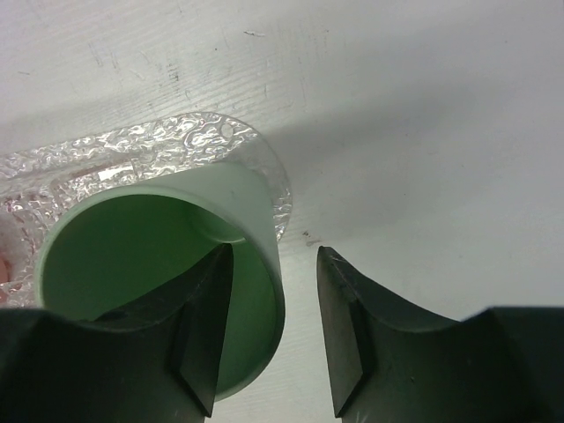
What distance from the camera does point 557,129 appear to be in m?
0.22

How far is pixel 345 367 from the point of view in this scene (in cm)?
9.0

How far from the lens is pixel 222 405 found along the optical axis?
0.30 m

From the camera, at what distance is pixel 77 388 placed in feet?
0.14

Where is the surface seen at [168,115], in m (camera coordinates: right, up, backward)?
(-0.073, 0.062, -0.226)

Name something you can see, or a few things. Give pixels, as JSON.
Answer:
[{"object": "pale green cup", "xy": [247, 203]}]

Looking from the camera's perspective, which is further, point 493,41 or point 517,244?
point 517,244

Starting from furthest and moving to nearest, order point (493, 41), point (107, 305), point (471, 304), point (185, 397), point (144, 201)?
1. point (471, 304)
2. point (493, 41)
3. point (144, 201)
4. point (107, 305)
5. point (185, 397)

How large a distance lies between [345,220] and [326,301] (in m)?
0.13

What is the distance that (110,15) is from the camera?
0.21 meters

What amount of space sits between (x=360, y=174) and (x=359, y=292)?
15.2 cm

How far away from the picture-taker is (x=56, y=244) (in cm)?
11.6

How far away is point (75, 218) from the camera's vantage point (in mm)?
114

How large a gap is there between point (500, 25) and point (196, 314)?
0.767 ft

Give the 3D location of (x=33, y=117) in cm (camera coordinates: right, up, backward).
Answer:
(-16.6, 6.2, -23.1)

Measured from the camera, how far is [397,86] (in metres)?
0.21

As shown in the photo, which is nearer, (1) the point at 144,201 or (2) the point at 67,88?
(1) the point at 144,201

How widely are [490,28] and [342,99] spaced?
0.310 feet
